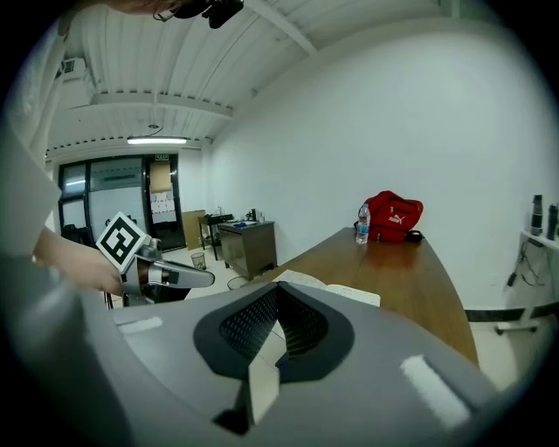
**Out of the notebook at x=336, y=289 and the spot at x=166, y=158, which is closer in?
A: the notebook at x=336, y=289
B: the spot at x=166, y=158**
A

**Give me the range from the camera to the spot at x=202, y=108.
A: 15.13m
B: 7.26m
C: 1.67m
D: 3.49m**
C

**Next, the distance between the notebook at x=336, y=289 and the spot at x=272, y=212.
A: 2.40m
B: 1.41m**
B

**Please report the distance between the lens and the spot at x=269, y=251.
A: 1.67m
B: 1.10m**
A

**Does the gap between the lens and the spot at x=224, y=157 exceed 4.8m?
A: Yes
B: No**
B

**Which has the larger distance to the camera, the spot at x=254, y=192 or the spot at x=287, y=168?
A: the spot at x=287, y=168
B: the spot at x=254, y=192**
B

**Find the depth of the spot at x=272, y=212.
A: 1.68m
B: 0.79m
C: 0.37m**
A

